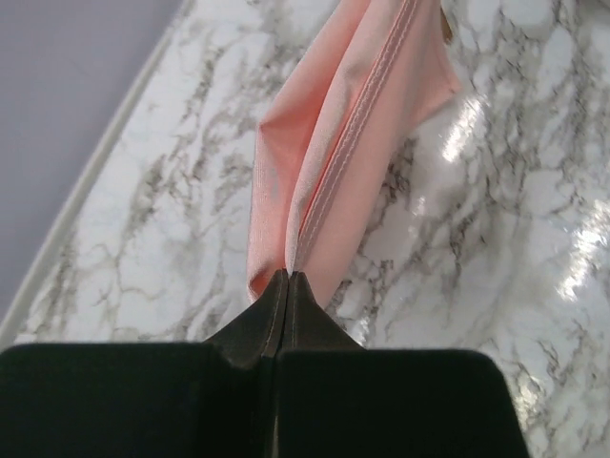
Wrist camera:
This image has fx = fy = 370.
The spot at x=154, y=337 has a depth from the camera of 384 millimeters.
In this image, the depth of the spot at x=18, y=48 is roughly 338 millimeters.
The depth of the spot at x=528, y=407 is 292 millimeters.
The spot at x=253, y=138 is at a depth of 401 millimeters.
